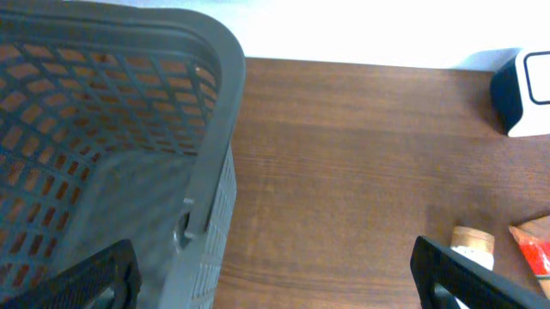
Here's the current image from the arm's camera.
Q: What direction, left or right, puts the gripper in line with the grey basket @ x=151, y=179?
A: left
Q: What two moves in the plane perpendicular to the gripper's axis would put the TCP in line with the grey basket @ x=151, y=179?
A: left: 8.0 inches and down: 6.5 inches
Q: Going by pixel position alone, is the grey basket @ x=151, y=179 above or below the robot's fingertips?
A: above
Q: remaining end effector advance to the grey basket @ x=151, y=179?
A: approx. 12.6 inches
